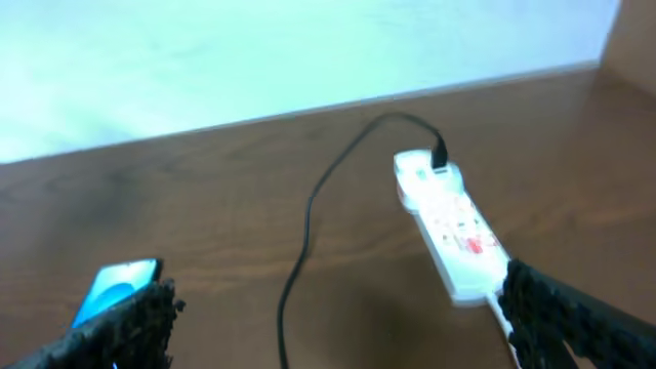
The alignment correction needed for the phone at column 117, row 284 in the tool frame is 9.2 inches left and 7.2 inches down.
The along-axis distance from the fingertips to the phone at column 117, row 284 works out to 8.4 inches.
